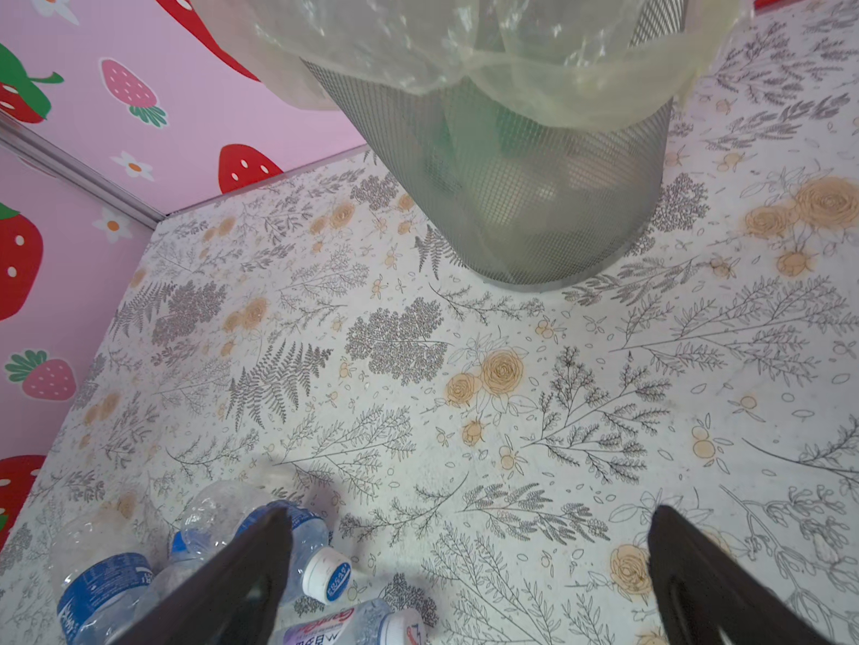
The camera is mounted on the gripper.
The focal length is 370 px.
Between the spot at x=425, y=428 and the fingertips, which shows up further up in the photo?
the spot at x=425, y=428
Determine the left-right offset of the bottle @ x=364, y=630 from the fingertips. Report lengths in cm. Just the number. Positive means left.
+7.3
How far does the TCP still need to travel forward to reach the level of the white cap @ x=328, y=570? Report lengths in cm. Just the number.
10.5
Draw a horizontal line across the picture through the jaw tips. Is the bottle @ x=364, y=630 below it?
yes
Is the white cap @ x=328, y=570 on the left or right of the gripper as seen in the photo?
left
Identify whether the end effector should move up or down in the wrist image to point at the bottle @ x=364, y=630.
down
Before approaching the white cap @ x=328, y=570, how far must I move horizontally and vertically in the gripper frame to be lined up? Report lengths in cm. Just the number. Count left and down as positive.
+10.7, +19.0
